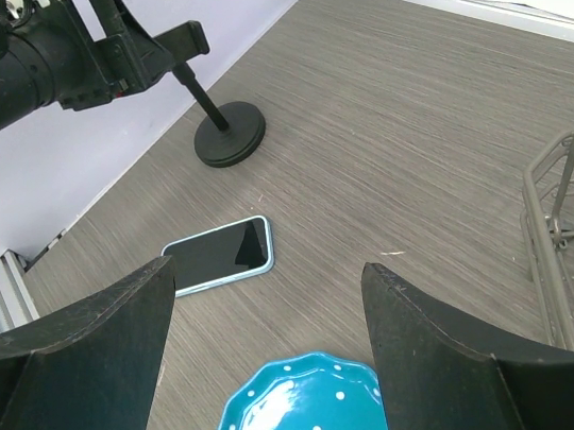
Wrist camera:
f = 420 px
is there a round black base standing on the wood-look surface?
Yes, there's a round black base on it, near the white wall.
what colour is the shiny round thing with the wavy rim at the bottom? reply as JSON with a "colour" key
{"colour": "teal"}
Please determine whether the plate at x=300, y=425 is closer to the camera than the phone at x=218, y=255.
yes
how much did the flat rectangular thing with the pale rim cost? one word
Unknown
How much farther from the camera is the surface at x=245, y=82 than the surface at x=569, y=245? In millimeters, please.
approx. 286 millimeters
How much more depth does the surface at x=315, y=304 have than the surface at x=376, y=320? In millimeters, please.
approx. 315 millimeters
Where along the depth axis is the surface at x=477, y=4, counting from the camera? In millimeters, please.
approx. 573 millimeters
